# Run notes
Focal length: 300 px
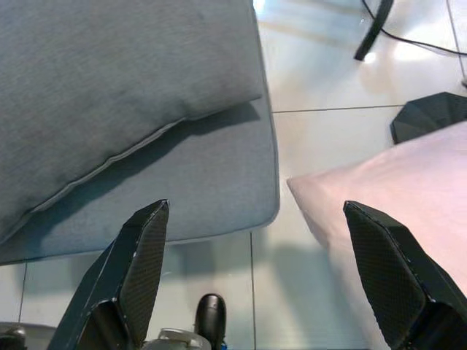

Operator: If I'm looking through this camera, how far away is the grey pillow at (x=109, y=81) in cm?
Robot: 27.4
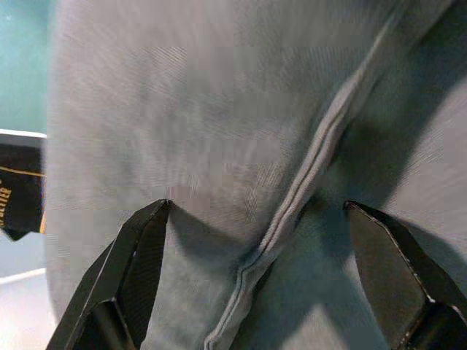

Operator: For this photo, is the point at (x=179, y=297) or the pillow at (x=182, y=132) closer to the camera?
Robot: pillow at (x=182, y=132)
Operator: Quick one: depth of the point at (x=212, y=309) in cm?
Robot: 13.3
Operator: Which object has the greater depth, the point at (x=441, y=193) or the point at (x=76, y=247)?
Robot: point at (x=76, y=247)
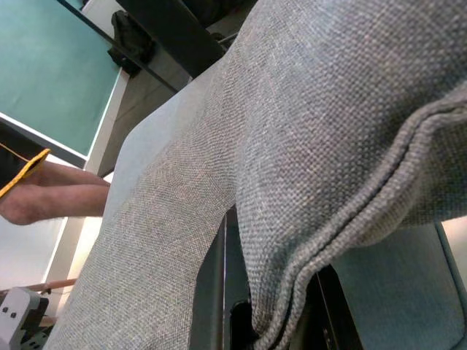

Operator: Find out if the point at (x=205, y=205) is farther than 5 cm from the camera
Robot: yes
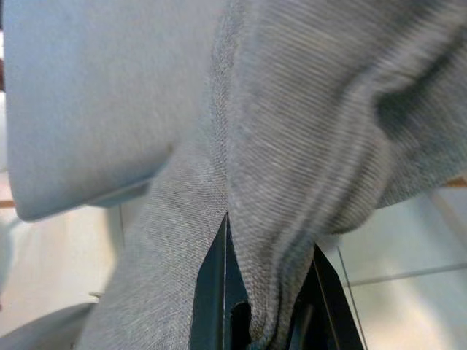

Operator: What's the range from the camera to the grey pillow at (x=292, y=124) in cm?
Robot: 6.3
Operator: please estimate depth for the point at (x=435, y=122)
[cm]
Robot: 6.8
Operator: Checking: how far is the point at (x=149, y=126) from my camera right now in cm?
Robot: 42.9
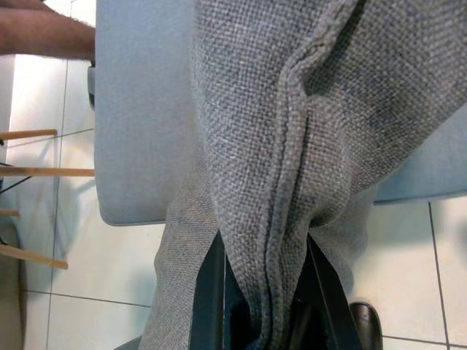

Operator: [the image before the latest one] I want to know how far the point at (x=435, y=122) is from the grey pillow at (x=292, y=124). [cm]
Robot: 3.5
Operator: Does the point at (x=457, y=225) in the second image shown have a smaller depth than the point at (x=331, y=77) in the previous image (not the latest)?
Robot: no
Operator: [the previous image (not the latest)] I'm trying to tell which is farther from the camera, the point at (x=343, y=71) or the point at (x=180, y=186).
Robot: point at (x=180, y=186)
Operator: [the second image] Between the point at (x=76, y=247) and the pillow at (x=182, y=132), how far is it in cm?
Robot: 9.3
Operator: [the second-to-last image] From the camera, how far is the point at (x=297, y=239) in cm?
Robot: 6.5
